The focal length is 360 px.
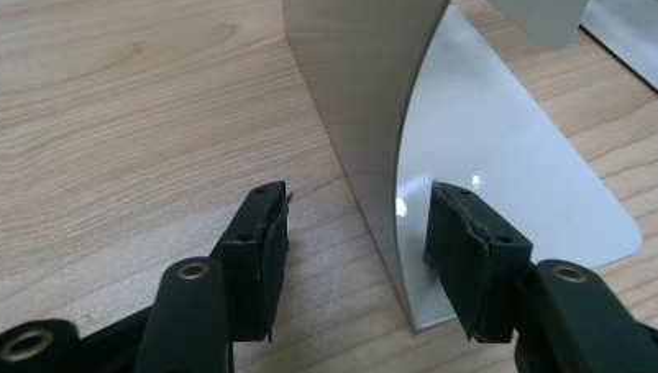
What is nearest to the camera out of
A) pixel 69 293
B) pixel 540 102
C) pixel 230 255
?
pixel 230 255

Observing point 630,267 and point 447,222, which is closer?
point 447,222

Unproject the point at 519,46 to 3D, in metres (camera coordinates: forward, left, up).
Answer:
(0.165, -0.088, 0.064)

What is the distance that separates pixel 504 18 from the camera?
0.17 meters

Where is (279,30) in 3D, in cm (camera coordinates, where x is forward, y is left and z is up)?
(16.6, 2.3, 7.3)

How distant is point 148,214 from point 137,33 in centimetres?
9.6

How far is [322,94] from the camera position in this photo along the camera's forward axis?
12.3 cm

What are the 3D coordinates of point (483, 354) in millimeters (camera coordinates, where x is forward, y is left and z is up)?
(96, -42, -45)

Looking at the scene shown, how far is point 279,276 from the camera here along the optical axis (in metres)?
0.09

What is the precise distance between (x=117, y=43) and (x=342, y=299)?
14.8 cm

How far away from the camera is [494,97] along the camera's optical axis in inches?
5.74

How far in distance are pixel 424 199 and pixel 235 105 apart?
0.08m

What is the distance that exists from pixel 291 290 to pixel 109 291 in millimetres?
53

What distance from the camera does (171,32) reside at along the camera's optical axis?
0.16m

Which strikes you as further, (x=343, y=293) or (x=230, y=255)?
(x=343, y=293)

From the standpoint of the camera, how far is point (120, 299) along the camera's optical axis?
9.9 centimetres

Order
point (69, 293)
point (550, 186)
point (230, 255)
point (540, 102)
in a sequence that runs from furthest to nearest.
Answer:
point (540, 102) > point (550, 186) > point (69, 293) > point (230, 255)

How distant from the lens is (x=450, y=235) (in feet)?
0.27

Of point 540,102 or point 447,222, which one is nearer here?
point 447,222

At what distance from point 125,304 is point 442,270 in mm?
87

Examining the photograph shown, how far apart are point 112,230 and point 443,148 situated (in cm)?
11.6

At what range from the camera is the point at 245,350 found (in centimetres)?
9.4

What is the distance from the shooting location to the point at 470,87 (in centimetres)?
14.8
